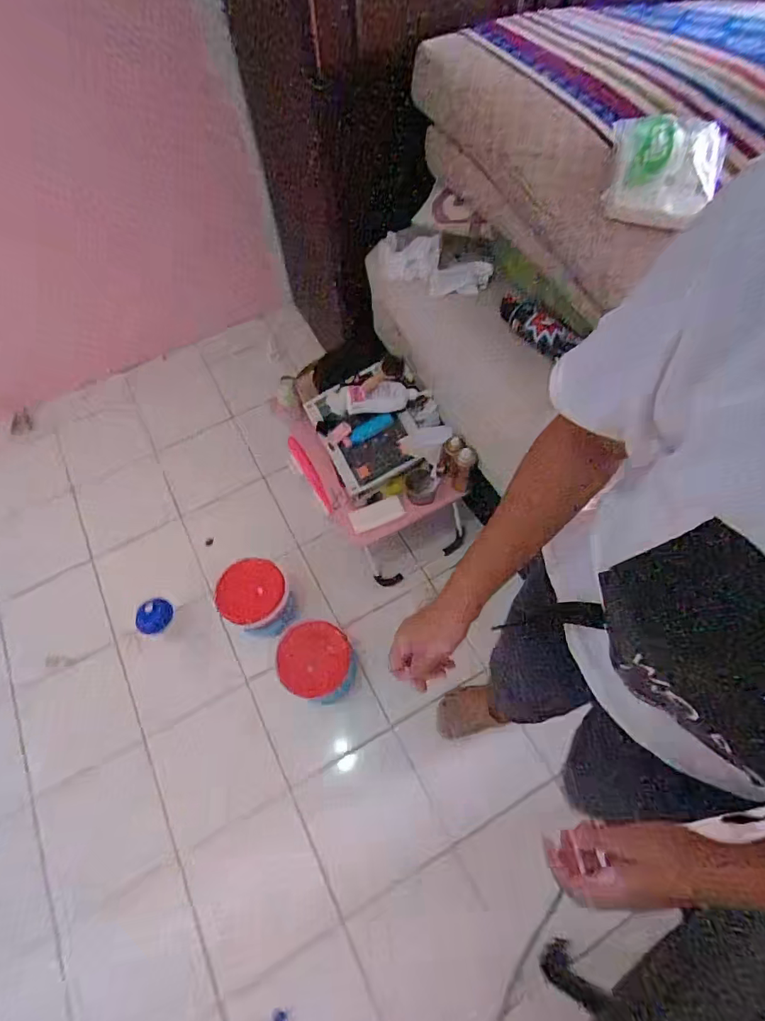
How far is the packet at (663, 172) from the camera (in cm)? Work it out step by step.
Opposite edges: (609, 171), (721, 171)
True size ≈ 19.0 cm
Apparent size = 721 − 609 = 112 px
Focal length ≈ 490 px
Distance = focal length × true size ÷ apparent size = 490 × 19.0 ÷ 112 = 83.1 cm
